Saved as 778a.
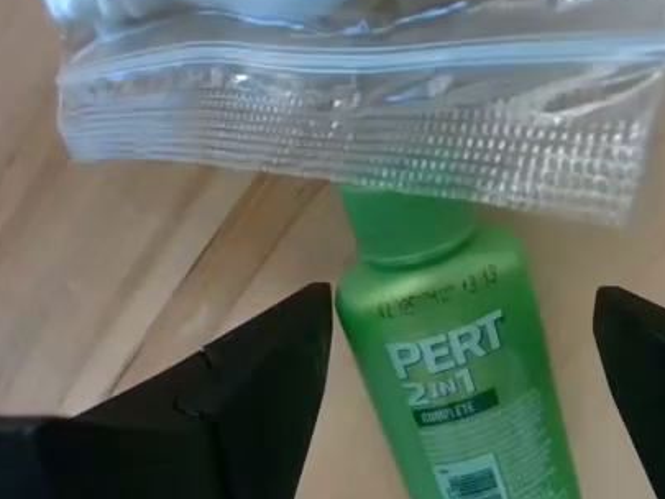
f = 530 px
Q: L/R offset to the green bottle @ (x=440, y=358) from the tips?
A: Left 0.5 centimetres
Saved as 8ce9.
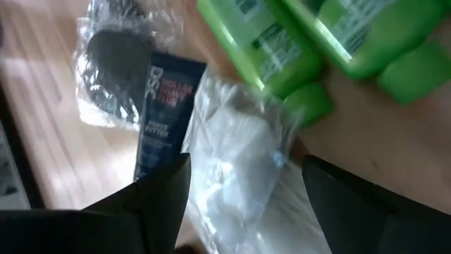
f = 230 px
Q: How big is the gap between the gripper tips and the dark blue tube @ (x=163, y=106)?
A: 8.9 centimetres
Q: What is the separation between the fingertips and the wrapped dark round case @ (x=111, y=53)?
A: 16.0 centimetres
